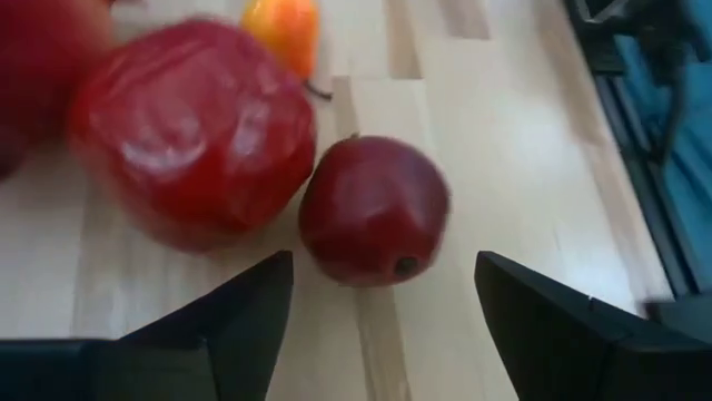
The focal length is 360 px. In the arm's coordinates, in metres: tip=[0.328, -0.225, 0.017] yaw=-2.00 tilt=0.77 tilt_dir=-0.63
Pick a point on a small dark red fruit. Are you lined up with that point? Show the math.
Small dark red fruit: pixel (373, 212)
Where the gripper would land if lowered vertically: (391, 267)
Offset right in the picture ≈ -0.010 m
Offset up in the picture ≈ 0.010 m
Picture right, in the arm's axes = (cos(yaw), sin(yaw)) = (cos(-2.00), sin(-2.00)) = (-0.416, -0.909)
Picture up, in the arm's axes = (-sin(yaw), cos(yaw)) = (0.909, -0.416)
Move = offset right × picture right + offset up × picture up = -0.010 × (-0.416, -0.909) + 0.010 × (0.909, -0.416) = (0.013, 0.005) m
Goal = tip + move = (0.328, -0.225) + (0.013, 0.005) = (0.341, -0.220) m
Distance to move = √(0.013² + 0.005²) = 0.014 m
Lined up (within 0.02 m)? 0.014 < 0.02, so yes
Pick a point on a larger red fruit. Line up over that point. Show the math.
Larger red fruit: pixel (190, 127)
Where the gripper would land if lowered vertically: (391, 267)
Offset right in the picture ≈ -0.054 m
Offset up in the picture ≈ 0.022 m
Picture right, in the arm's axes = (cos(yaw), sin(yaw)) = (cos(-2.00), sin(-2.00)) = (-0.416, -0.909)
Picture up, in the arm's axes = (-sin(yaw), cos(yaw)) = (0.909, -0.416)
Move = offset right × picture right + offset up × picture up = -0.054 × (-0.416, -0.909) + 0.022 × (0.909, -0.416) = (0.042, 0.040) m
Goal = tip + move = (0.328, -0.225) + (0.042, 0.040) = (0.370, -0.185) m
Distance to move = √(0.042² + 0.040²) = 0.058 m
Lined up to begin with (within 0.02 m)? 0.058 ≥ 0.02, so no
